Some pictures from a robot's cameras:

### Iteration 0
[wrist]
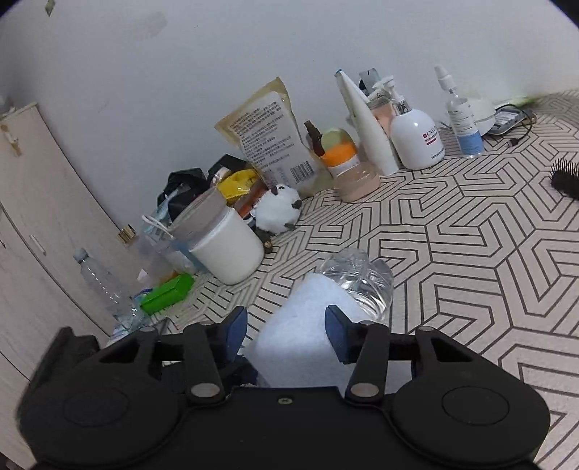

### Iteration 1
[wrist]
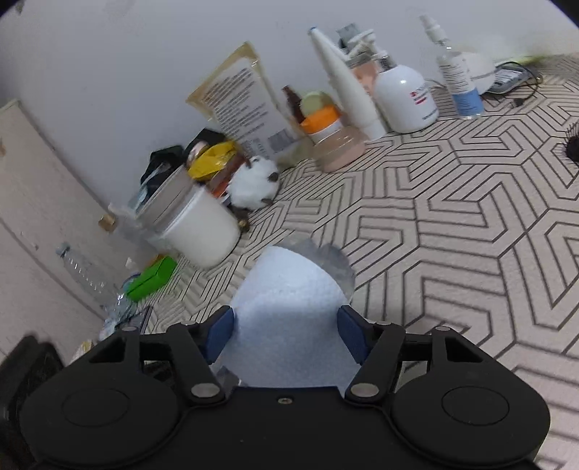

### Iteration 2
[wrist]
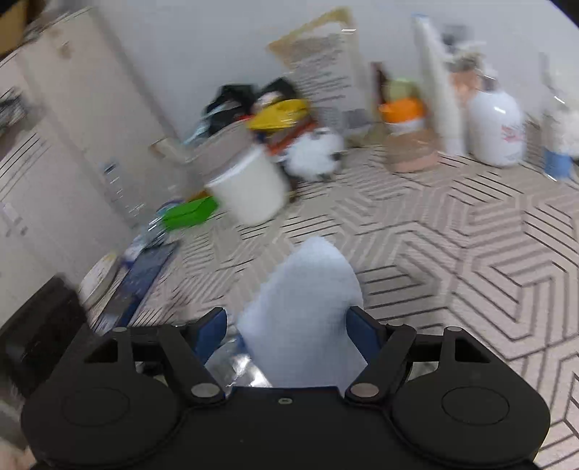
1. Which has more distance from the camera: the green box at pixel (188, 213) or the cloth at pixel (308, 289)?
the green box
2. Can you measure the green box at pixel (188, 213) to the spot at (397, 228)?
40.0 centimetres
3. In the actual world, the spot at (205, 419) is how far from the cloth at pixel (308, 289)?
9.8 centimetres
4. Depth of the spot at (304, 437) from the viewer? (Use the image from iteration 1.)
4.5 centimetres
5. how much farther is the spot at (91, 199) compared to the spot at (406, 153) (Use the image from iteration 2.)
54.9 centimetres
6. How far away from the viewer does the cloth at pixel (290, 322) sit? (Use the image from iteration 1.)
12.9 centimetres
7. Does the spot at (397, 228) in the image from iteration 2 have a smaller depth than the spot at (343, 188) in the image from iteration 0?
yes
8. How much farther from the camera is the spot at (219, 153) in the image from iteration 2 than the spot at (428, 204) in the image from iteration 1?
9.6 centimetres
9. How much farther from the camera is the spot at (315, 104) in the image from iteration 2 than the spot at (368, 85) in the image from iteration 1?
9.4 centimetres
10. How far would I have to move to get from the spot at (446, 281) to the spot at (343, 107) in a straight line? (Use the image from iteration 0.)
44.4 centimetres
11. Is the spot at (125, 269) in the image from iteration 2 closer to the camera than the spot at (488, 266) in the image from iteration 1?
no
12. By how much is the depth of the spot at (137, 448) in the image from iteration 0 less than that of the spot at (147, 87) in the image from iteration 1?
51.0 centimetres
